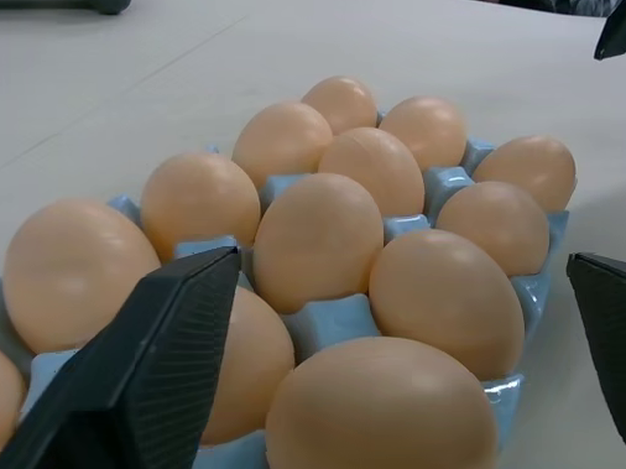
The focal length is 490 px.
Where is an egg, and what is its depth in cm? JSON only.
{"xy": [382, 436], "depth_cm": 9.6}
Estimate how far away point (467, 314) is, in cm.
13.6
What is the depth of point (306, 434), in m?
0.099
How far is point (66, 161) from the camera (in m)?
0.256
